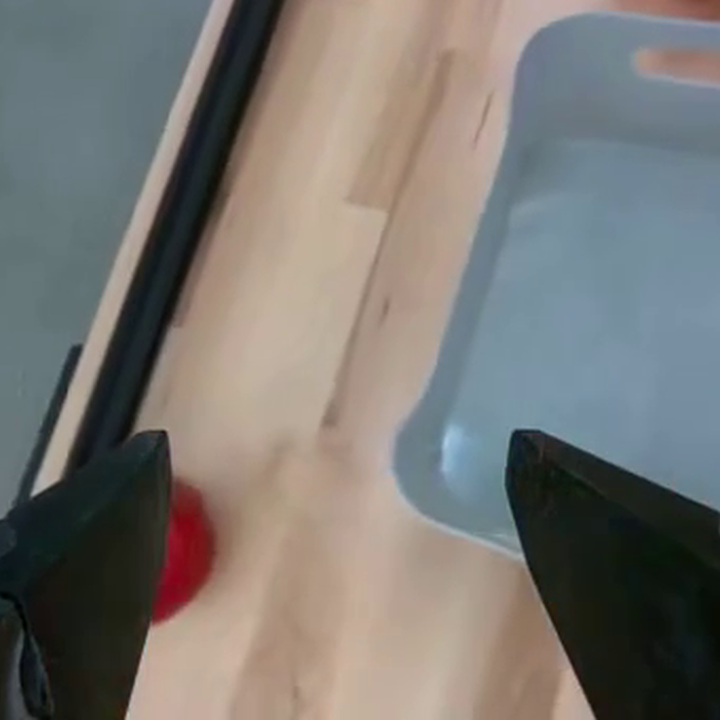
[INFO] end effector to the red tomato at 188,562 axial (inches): 6
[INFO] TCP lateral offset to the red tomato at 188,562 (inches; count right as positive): -2
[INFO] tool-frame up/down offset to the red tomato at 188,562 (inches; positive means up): -5
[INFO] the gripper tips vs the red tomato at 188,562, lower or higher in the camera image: higher
